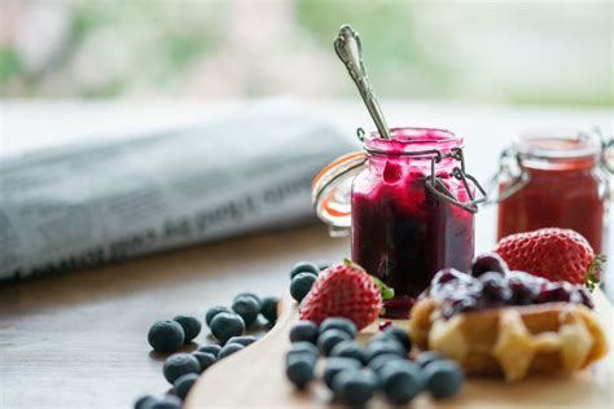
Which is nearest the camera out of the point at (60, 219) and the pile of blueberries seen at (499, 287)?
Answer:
the pile of blueberries seen at (499, 287)
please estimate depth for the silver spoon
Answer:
75.4 centimetres
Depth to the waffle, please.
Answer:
65.9 centimetres
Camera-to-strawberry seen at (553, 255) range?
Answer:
77.2 centimetres
